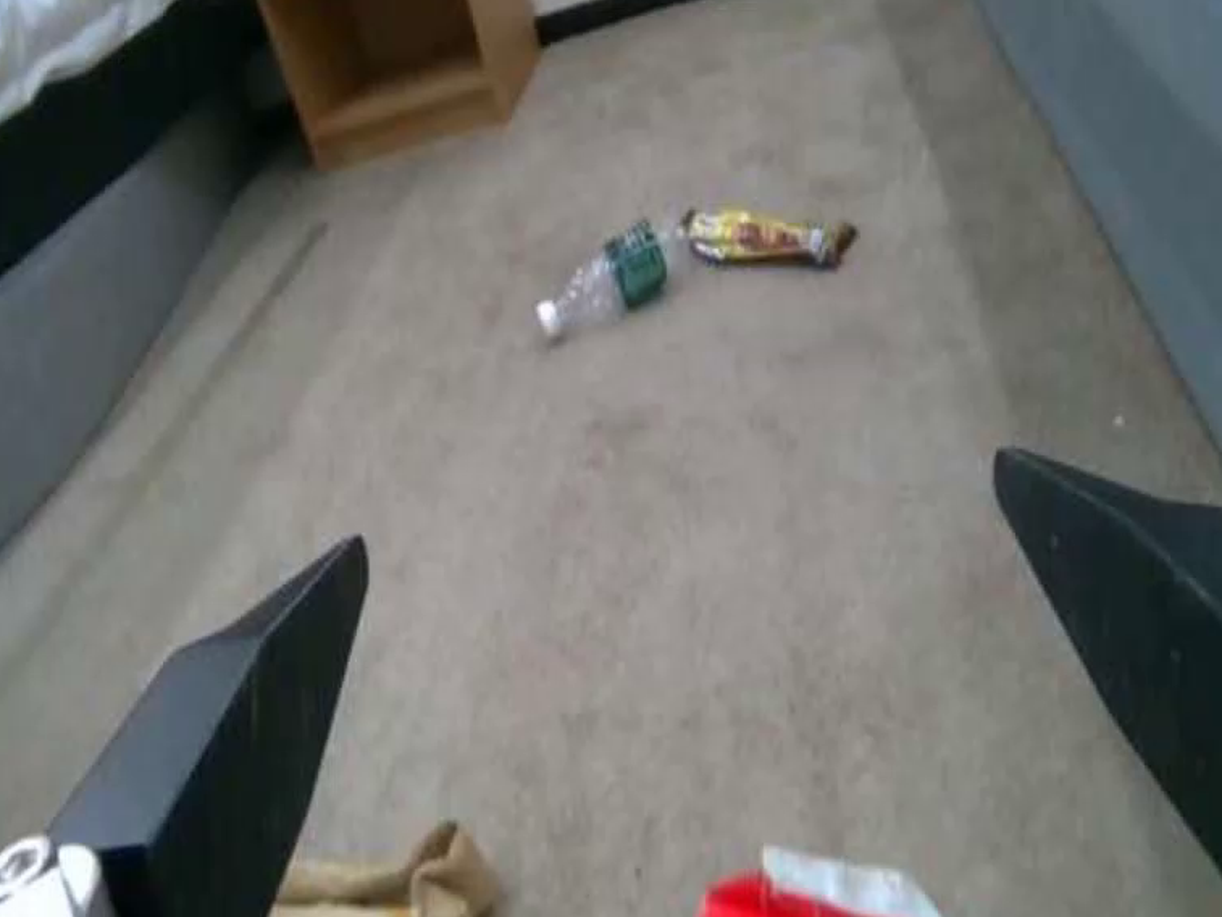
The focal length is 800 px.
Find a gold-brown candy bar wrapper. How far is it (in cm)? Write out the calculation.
Pixel: (727, 234)
Edges: (686, 233), (850, 241)
Apparent size = √((850 − 686)² + (241 − 233)²) = 164 px
Real size ≈ 18.6 cm
Distance = focal length × real size / apparent size = 800 × 18.6 / 164 = 90.7 cm
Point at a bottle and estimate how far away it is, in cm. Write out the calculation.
Pixel: (641, 259)
Edges: (542, 325), (685, 236)
Apparent size = √((685 − 542)² + (325 − 236)²) = 168 px
Real size ≈ 18.1 cm
Distance = focal length × real size / apparent size = 800 × 18.1 / 168 = 86.2 cm
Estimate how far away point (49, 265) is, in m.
1.022
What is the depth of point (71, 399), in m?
1.031
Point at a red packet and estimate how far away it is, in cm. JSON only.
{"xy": [807, 912], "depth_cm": 37.5}
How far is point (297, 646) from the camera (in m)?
0.104
